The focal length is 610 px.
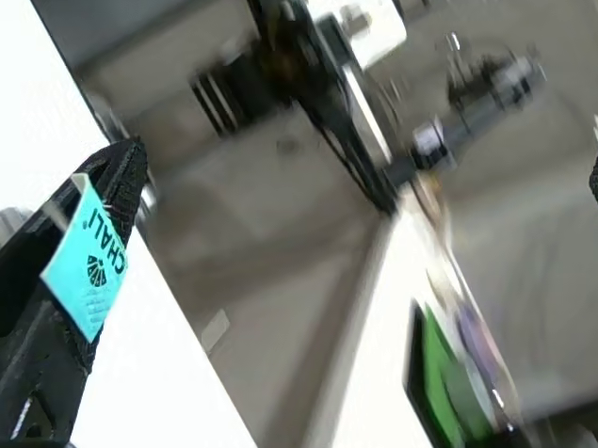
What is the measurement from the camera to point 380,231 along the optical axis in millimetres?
1242

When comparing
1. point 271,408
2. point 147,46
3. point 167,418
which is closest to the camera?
point 167,418

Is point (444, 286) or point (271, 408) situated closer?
point (271, 408)

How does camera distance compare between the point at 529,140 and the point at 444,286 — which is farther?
the point at 529,140

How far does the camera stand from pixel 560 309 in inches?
57.01

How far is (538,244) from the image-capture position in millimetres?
1425

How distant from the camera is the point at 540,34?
5.835 feet

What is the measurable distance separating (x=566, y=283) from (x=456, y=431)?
683mm

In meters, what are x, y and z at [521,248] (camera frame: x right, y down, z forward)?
(0.533, 0.060, 1.436)

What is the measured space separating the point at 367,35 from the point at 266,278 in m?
0.565

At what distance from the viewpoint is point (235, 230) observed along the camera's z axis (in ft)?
5.420

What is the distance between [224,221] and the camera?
1.655 metres

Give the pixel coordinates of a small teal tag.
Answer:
[88, 265]

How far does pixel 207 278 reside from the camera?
1.633 metres

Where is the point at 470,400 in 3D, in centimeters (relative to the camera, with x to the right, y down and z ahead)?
(26.6, 27.2, 94.5)

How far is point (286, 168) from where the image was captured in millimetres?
1558

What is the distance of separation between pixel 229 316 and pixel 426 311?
39.5cm

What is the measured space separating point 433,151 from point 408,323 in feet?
1.360
